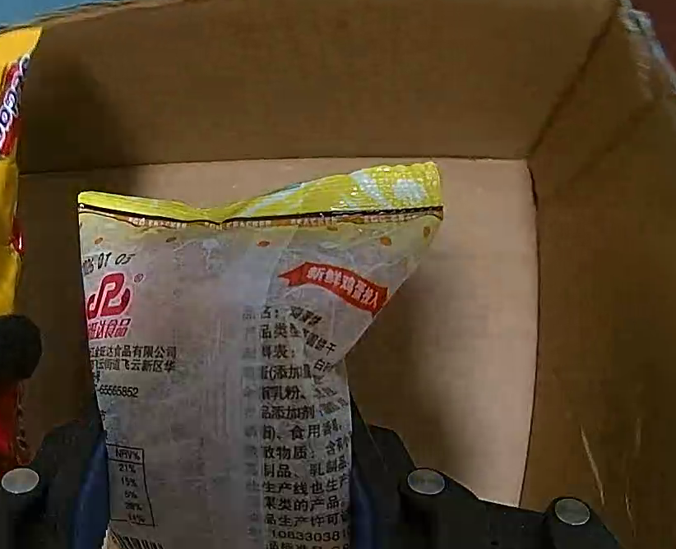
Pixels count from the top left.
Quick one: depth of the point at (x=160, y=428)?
9 centimeters
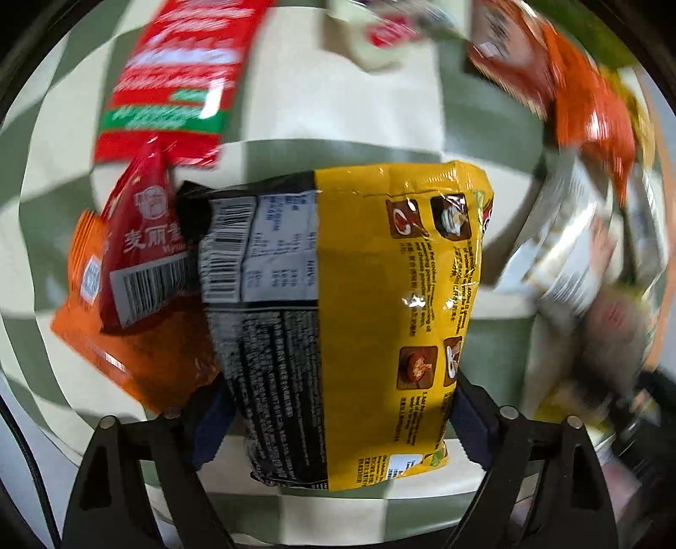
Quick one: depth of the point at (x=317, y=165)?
10 centimeters
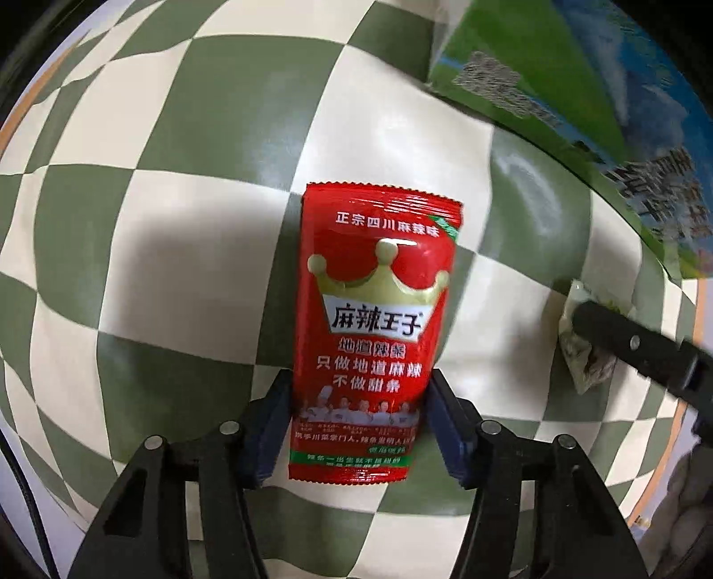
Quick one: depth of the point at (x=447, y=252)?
9 centimeters
